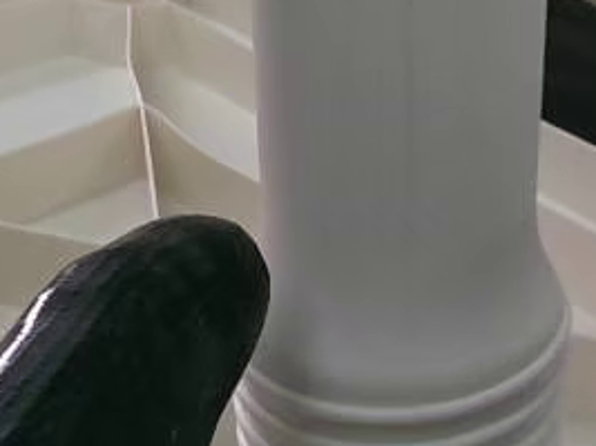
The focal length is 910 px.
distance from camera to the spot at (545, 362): 10.6 centimeters.
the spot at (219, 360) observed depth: 8.7 centimeters.
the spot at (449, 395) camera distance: 10.1 centimeters.
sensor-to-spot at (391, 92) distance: 9.2 centimeters.
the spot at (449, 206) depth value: 9.7 centimeters.
